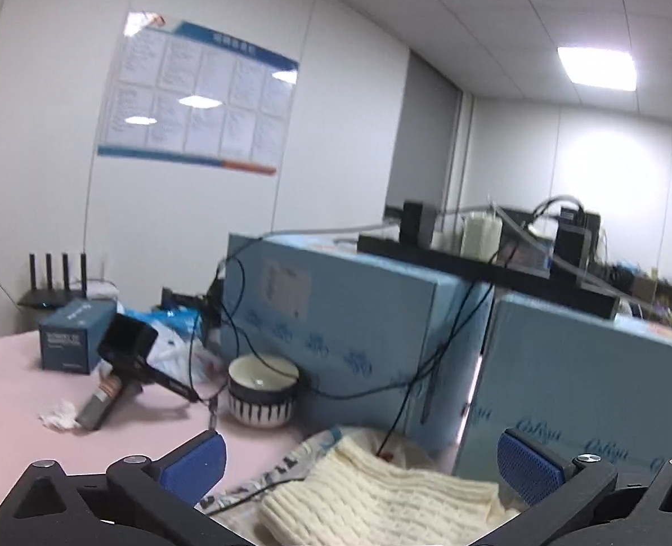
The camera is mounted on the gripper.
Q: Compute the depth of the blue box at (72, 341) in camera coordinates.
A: The depth is 26.0 in.
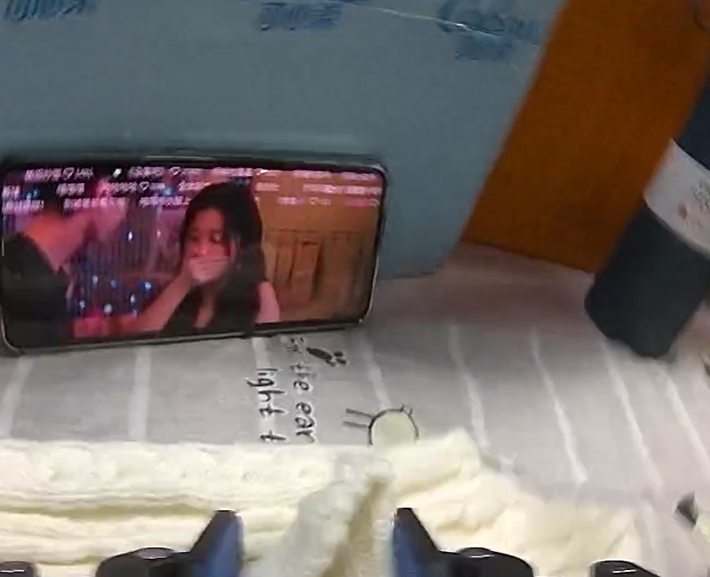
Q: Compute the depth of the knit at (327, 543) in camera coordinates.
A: The depth is 5.2 in.
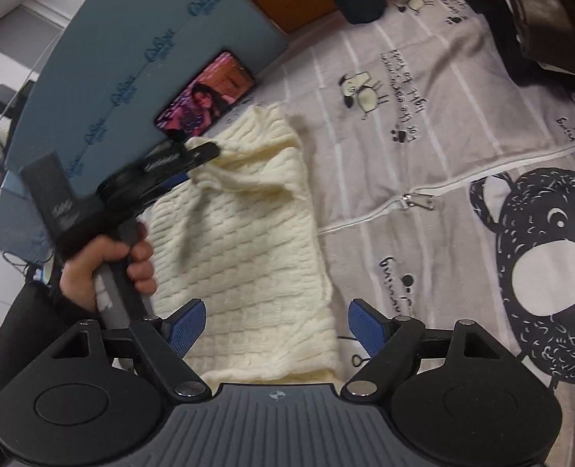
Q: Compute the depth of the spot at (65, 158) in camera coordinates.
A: The depth is 14.8 in.
